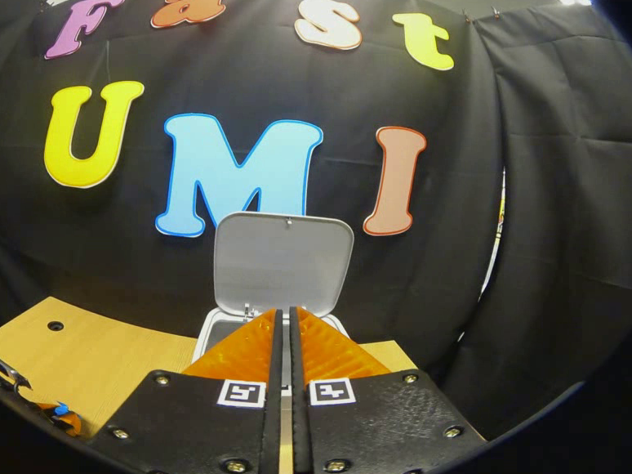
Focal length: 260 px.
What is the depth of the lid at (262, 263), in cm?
37.3
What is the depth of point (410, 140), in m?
0.568
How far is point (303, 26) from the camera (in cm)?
54.0
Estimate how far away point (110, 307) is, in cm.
56.1
